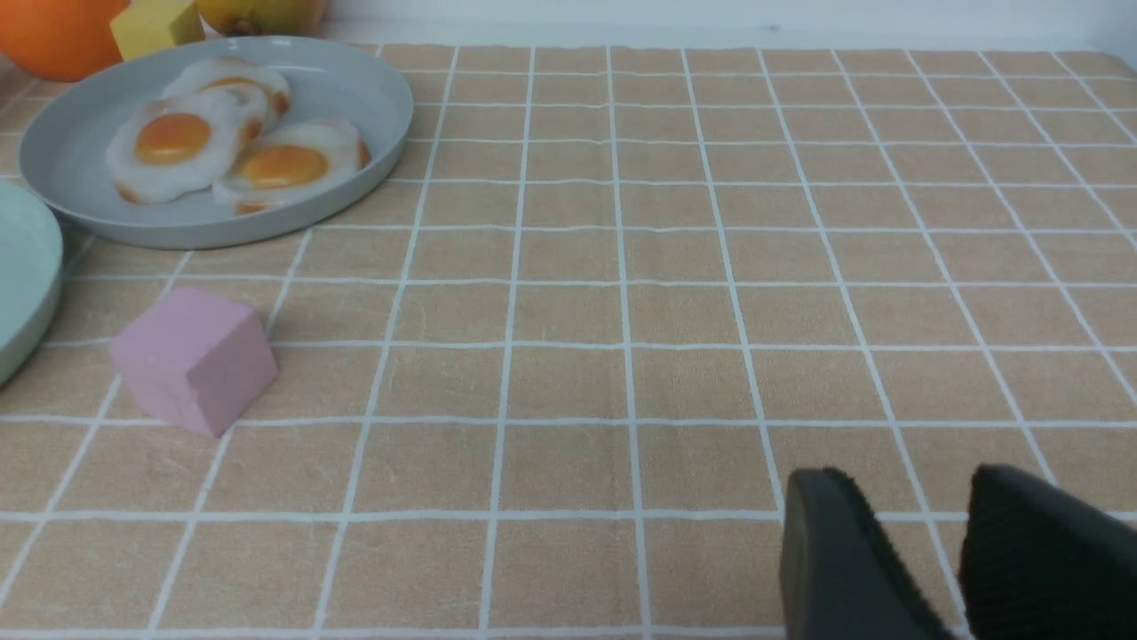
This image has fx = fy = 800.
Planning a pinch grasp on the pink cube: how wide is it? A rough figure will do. 5 centimeters
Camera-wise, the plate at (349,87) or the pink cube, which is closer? the pink cube
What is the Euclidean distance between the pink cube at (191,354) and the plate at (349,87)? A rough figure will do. 24 centimeters
